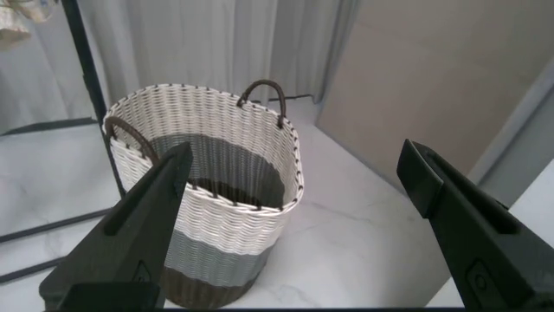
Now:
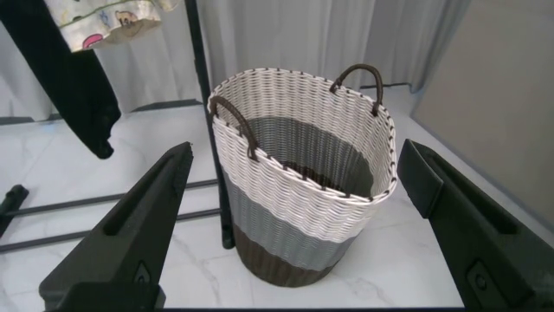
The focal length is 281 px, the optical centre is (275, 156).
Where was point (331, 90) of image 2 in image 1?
[238, 105]
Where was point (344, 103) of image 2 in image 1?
[251, 117]
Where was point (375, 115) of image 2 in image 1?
[280, 128]
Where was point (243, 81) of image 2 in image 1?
[145, 98]
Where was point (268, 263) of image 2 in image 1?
[188, 288]
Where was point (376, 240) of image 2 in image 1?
[294, 244]
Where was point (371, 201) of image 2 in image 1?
[282, 211]
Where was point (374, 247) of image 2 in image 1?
[293, 252]
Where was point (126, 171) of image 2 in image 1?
[1, 208]
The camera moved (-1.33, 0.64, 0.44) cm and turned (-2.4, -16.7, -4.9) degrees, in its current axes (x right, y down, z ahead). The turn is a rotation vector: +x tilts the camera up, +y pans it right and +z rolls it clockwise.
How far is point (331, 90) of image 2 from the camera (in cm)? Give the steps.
In image 1: (238, 105)
Lens distortion: small
Corrected for the turn = (238, 105) rotated by (2.4, 16.7, 4.9) degrees = (326, 93)
Parallax in x = 326 - 331 = -5 px, too small to triangulate
Estimated depth ≈ 71.0 cm
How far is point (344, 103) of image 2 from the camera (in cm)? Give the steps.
In image 1: (251, 117)
Lens distortion: small
Corrected for the turn = (251, 117) rotated by (2.4, 16.7, 4.9) degrees = (338, 106)
Parallax in x = 338 - 344 = -6 px, too small to triangulate
Estimated depth ≈ 69.8 cm
